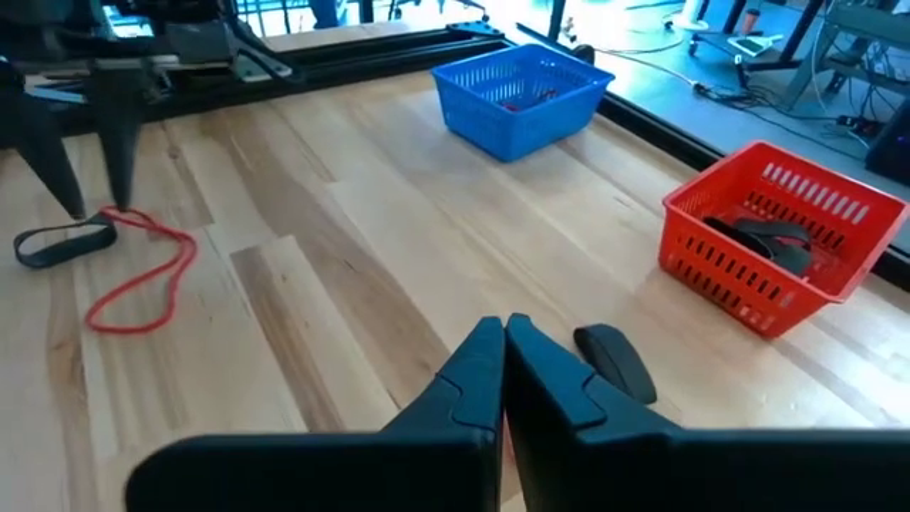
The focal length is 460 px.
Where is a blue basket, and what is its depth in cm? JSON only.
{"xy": [519, 93], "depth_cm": 52.5}
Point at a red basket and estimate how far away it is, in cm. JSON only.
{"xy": [765, 185], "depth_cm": 38.0}
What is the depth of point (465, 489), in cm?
3.5
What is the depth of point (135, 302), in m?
0.28
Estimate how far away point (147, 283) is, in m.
0.29
